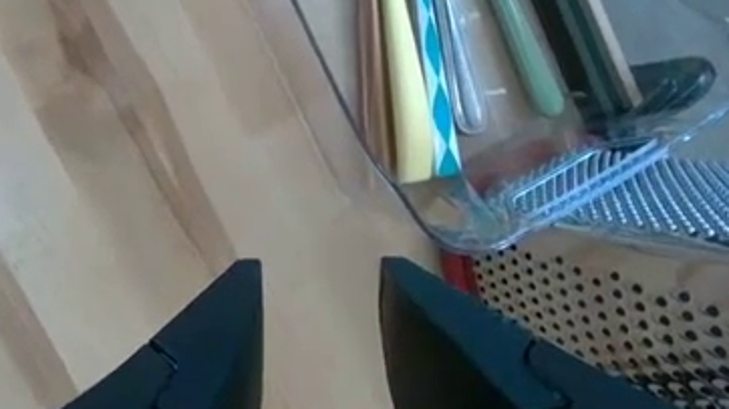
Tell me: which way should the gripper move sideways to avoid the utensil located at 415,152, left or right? left
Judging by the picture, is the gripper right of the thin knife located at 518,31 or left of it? left
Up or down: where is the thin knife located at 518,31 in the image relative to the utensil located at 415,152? up
